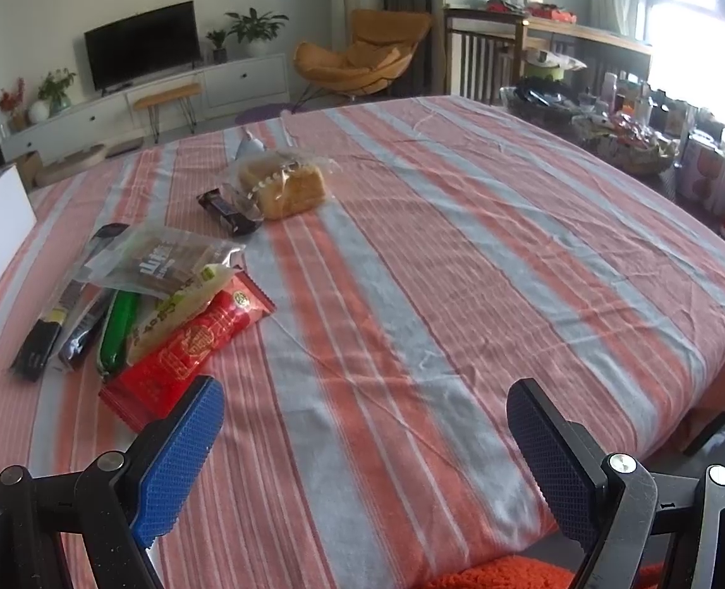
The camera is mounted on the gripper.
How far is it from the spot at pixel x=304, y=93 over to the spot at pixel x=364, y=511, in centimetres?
289.8 cm

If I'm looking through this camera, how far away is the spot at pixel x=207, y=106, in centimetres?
246.8 cm

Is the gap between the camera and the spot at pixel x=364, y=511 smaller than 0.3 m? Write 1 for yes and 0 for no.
1

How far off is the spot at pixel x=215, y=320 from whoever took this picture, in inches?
9.7 in

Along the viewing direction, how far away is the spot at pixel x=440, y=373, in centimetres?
24.1 cm

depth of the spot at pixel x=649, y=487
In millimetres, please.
57 mm

